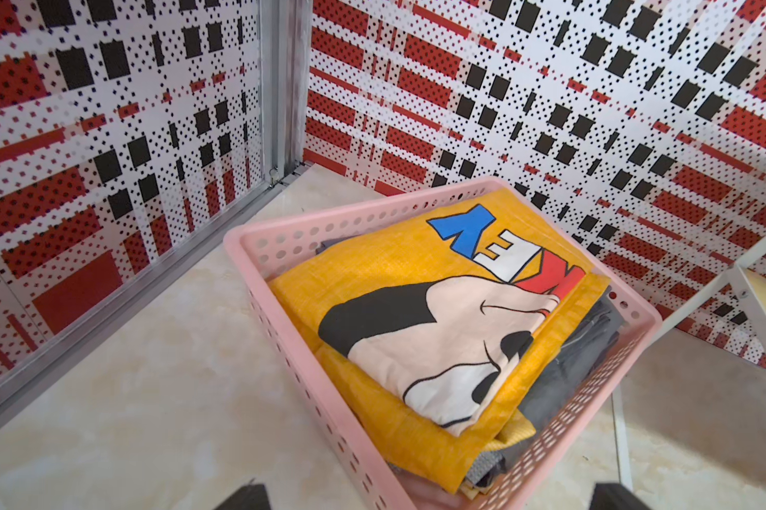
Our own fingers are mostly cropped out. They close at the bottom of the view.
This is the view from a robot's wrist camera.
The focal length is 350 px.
Q1. To line the hand up with the pink basket seen at [408, 508], how far left or right, and how far up or down? No need to be exact. Use a full sentence.
A1. The lateral and vertical move bringing the gripper in line with the pink basket seen at [408, 508] is 1 cm left and 8 cm down.

Q2. What's the sideways correction so the jaws line up with the yellow garment seen at [397, 256]? No need to be exact. Use a full sentence.
A2. Laterally, the yellow garment seen at [397, 256] lies away from the gripper tips by 3 cm left.

Q3. how far ahead of the gripper tips is the pink basket seen at [408, 508] along its axis
No need to be exact. Use a full sentence.
A3. Depth-wise, along the approach, the pink basket seen at [408, 508] lies in front of the fingers by 5 cm.

Q4. How far should I advance the hand so its fingertips are level with the yellow garment seen at [397, 256]? No need to be exact. Use a full sentence.
A4. Ignoring sideways offset, the yellow garment seen at [397, 256] is ahead of the fingertips along the gripper's pointing direction by 23 cm.

